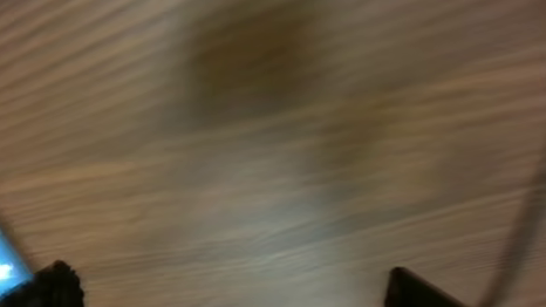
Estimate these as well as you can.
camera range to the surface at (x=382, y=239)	24.3 cm
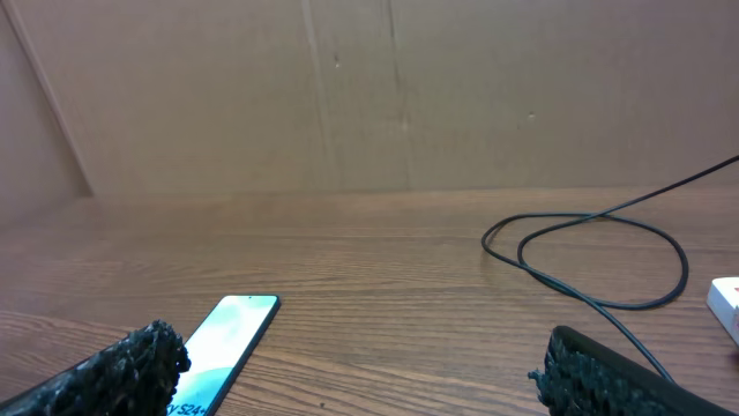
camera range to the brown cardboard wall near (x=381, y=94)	60.4 cm
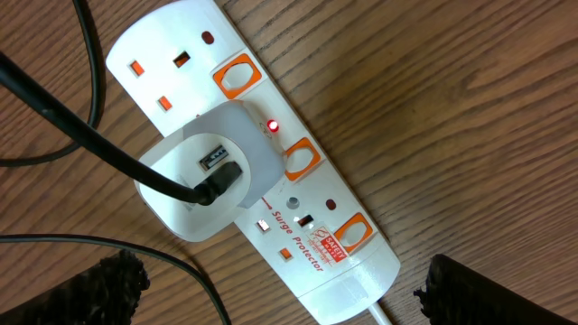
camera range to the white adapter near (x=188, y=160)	12.4 cm
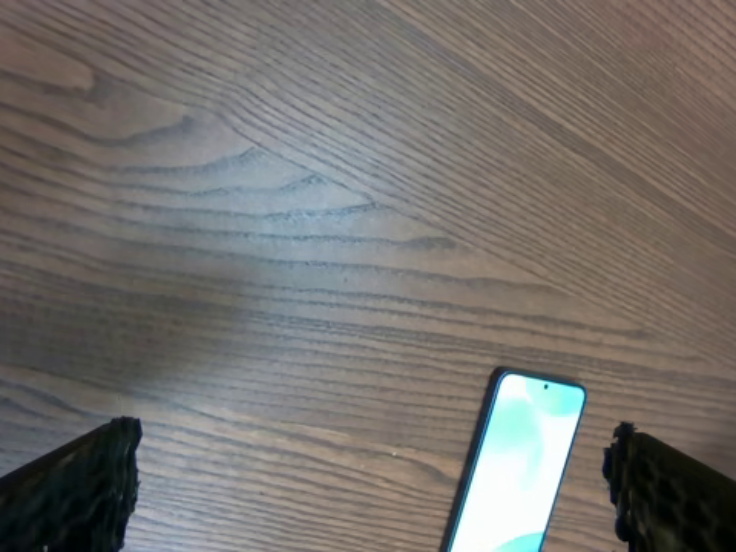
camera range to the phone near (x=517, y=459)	30.5 cm
